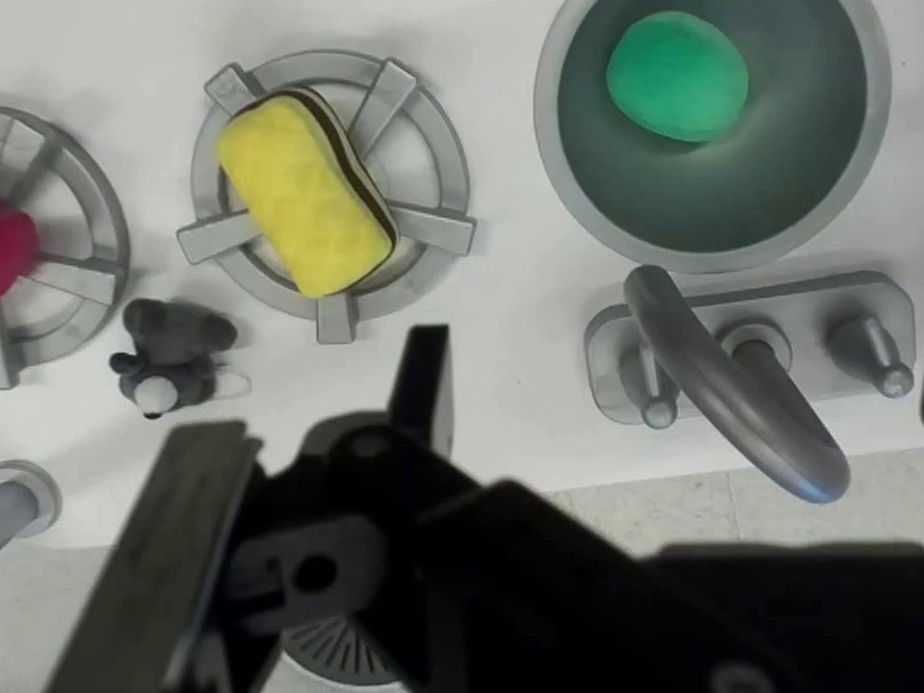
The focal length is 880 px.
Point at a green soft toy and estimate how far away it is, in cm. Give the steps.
Location: (678, 78)
Edges: (616, 45), (742, 108)
Size in the image = √((742 − 616)² + (108 − 45)²) = 141 px
Real size ≈ 6.7 cm
Distance = focal length × real size ÷ size in the image = 880 × 6.7 ÷ 141 = 41.8 cm
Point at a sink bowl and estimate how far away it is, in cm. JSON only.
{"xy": [801, 155], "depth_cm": 41.7}
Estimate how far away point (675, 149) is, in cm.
43.0
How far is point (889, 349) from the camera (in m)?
0.387
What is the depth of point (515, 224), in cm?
42.9
